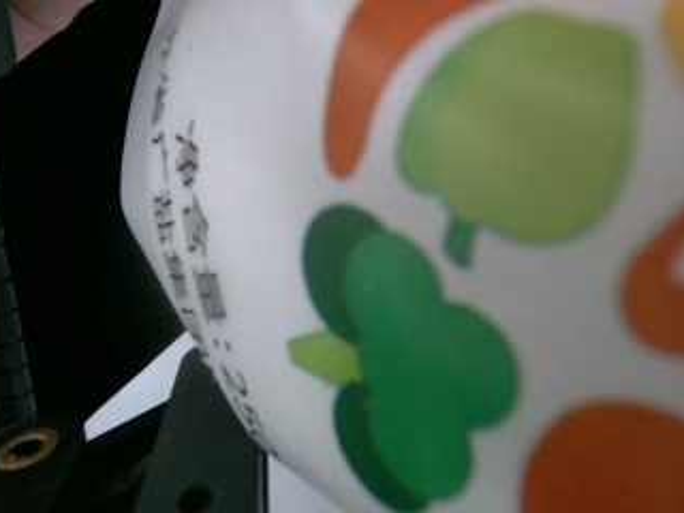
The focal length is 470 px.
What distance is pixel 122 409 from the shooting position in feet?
1.11

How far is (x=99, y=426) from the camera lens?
34.0cm

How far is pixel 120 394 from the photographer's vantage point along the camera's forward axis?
0.36 meters

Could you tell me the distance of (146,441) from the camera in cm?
7.8

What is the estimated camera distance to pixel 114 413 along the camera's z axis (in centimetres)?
34.2
